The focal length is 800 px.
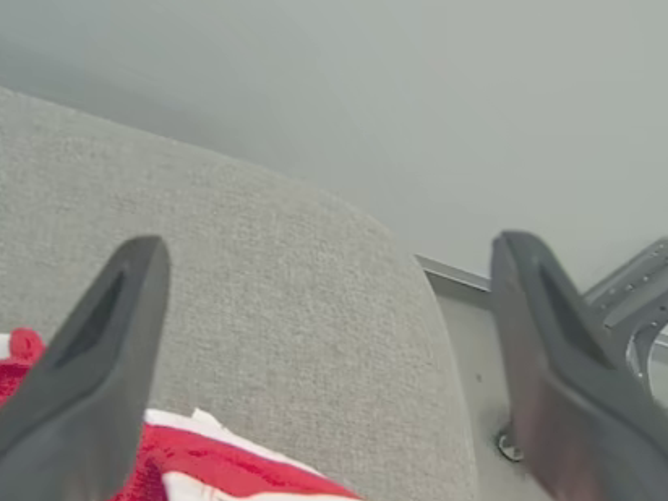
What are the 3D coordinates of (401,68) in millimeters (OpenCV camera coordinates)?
(50, -136, 589)

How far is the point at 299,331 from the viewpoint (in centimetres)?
35.7

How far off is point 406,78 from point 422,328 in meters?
0.259

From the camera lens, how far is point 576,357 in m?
0.085

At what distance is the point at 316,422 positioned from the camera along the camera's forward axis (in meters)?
0.331

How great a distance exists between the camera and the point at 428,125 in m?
0.631

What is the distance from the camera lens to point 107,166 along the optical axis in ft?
1.169

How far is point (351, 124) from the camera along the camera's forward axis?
0.631 meters

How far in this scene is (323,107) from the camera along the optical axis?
0.622 meters

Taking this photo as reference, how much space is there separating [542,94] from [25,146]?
39.9 cm

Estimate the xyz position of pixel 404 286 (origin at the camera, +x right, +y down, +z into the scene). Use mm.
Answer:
(36, 18, 413)

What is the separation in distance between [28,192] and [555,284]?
0.282m

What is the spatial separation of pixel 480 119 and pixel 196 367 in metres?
0.379

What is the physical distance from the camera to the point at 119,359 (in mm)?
88

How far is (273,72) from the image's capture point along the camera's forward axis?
59.5 cm

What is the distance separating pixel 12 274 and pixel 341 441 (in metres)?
0.145

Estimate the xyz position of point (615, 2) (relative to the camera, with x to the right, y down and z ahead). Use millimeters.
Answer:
(192, -169, 537)
